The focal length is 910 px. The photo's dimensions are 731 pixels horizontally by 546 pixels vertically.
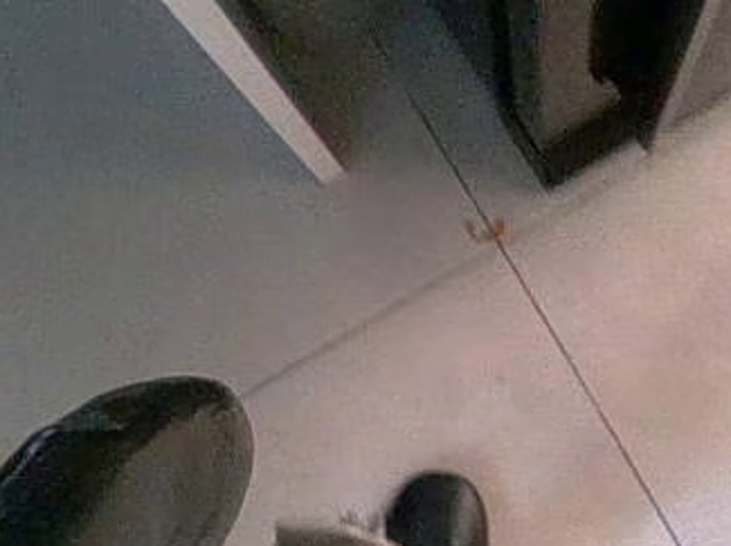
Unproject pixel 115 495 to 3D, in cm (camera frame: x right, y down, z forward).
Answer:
(-2.0, 1.8, 7.3)

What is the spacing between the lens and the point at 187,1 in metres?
0.458

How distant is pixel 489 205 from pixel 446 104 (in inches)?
3.13

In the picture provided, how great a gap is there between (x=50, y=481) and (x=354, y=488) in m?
0.568

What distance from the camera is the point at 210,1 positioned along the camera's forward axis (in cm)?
46.3

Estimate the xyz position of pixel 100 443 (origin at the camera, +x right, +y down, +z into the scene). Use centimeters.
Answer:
(-2.2, 1.4, 7.7)

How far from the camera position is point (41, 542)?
0.218 ft

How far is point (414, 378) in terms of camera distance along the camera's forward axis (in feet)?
2.066

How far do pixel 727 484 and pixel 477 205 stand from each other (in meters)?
0.255

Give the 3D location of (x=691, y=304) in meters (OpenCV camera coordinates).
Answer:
(0.222, 0.021, 0.602)

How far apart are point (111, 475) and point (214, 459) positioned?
2.4 cm

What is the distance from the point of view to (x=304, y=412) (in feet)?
2.099

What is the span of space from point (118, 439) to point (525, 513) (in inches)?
21.98

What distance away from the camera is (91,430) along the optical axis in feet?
0.262

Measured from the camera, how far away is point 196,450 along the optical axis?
0.091 m

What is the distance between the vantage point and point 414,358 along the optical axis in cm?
63.2

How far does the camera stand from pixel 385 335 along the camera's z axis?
63.9 centimetres

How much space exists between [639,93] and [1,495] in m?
0.577
